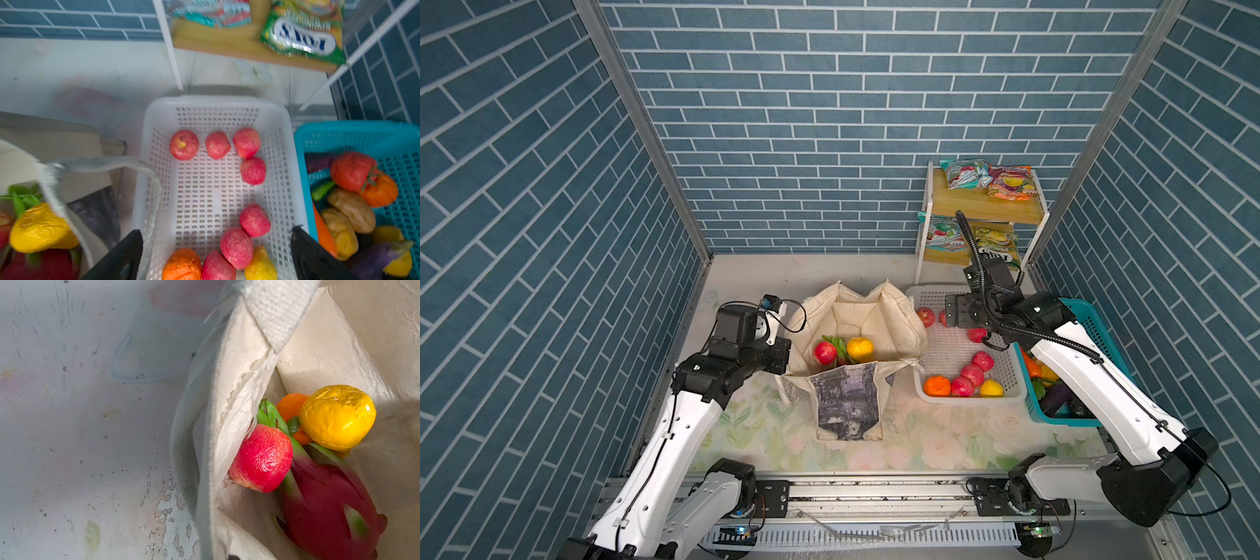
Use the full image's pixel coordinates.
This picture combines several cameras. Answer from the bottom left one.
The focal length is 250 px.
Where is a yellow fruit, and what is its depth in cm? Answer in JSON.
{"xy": [336, 417], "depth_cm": 20.7}
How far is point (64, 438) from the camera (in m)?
0.298
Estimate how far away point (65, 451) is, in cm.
29.4
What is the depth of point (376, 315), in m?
0.240
